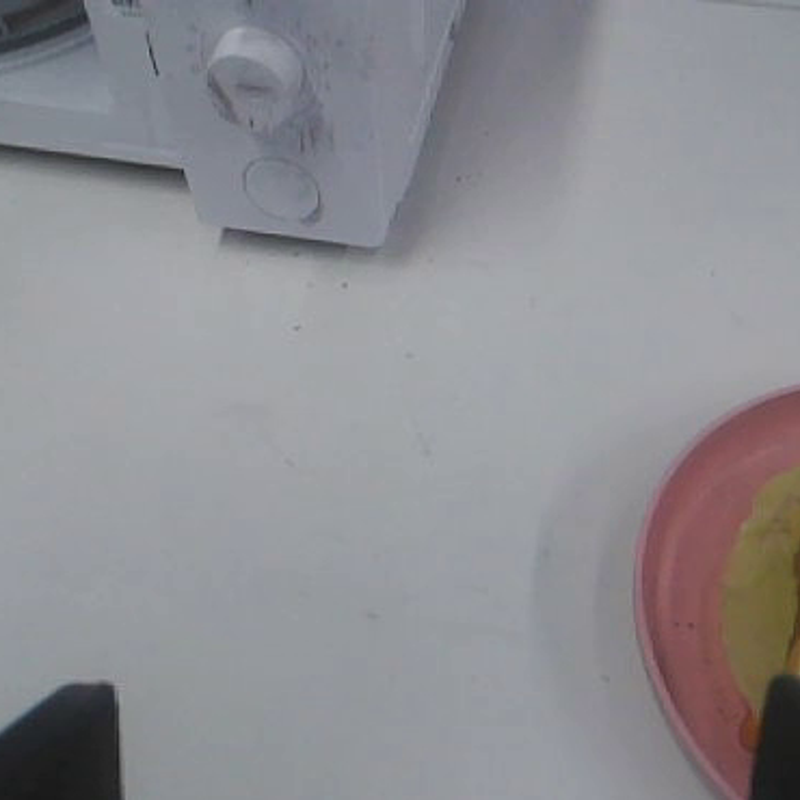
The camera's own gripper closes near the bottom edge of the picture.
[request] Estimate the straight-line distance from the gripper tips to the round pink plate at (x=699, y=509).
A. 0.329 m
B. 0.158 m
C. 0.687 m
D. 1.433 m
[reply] A
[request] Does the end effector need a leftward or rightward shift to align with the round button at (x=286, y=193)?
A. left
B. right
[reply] A
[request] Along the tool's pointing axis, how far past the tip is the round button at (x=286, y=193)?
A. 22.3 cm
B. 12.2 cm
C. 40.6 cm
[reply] C
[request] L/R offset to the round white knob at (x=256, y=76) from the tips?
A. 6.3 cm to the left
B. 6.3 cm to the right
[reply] A
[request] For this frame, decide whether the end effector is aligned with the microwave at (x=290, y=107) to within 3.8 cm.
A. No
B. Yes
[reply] A
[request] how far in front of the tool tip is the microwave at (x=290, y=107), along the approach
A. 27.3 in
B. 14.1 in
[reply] B
